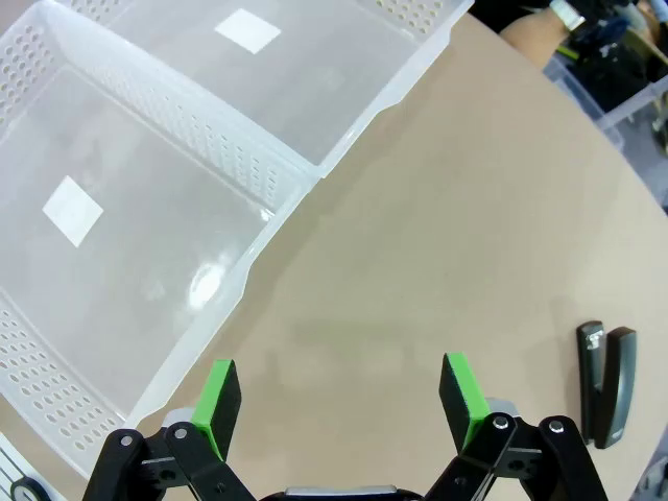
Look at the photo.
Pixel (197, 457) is 6.7 in above the table.
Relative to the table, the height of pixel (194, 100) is 2.8 in.
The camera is 10.3 in above the table.
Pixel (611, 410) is 1.6 in above the table.
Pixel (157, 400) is 2.9 in above the table.
